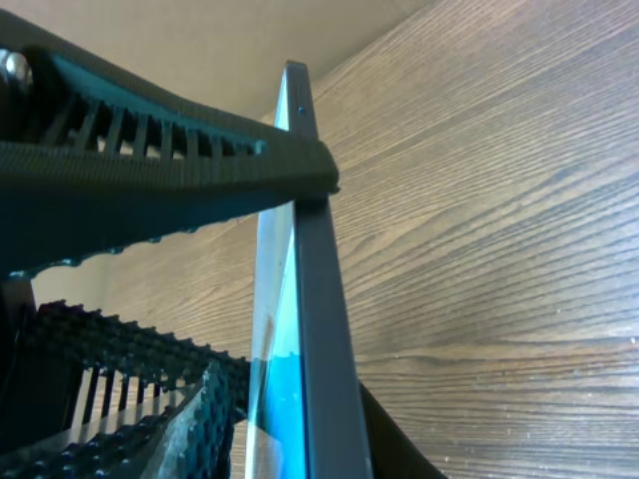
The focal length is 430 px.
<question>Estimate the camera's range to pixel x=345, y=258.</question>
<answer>approx. 46.2 cm</answer>
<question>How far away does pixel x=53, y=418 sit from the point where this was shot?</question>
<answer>approx. 12.4 cm</answer>
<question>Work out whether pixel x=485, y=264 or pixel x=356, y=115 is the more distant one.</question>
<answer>pixel x=356, y=115</answer>
